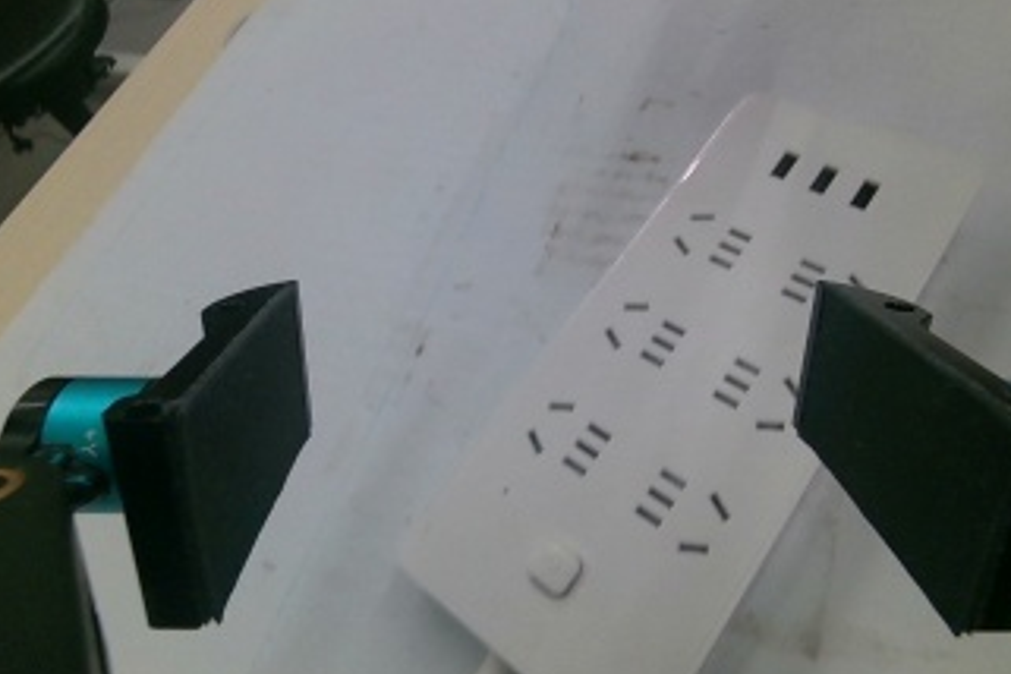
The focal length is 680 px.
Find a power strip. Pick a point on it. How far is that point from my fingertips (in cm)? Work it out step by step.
Where the fingertips would meet: at (553, 353), depth ≈ 11.2 cm
Power strip: at (590, 543), depth ≈ 18.7 cm
Ahead = object depth − fingertip depth = 18.7 − 11.2 = 7.5 cm
Right of the fingertips ≈ 1.7 cm
Down from the fingertips ≈ 5.7 cm
Total distance = √(ahead² + right² + down²) = √(7.5² + 1.7² + 5.7²) = 9.6 cm
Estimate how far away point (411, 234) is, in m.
0.301
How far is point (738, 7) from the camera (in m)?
0.329
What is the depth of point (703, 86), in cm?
30.8
